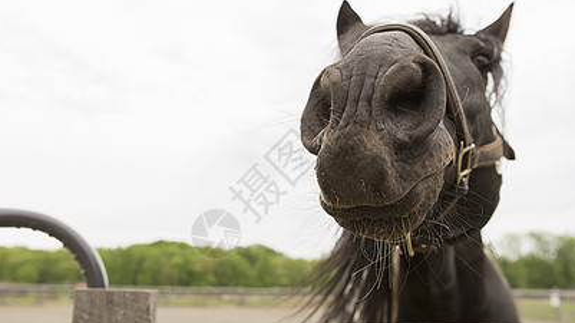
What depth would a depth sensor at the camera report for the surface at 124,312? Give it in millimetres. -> 715 mm
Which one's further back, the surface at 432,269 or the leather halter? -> the surface at 432,269
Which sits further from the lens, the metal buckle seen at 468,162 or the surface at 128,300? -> the metal buckle seen at 468,162
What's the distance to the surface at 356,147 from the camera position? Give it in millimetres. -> 686 mm
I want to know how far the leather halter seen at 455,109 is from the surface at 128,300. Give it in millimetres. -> 537 mm
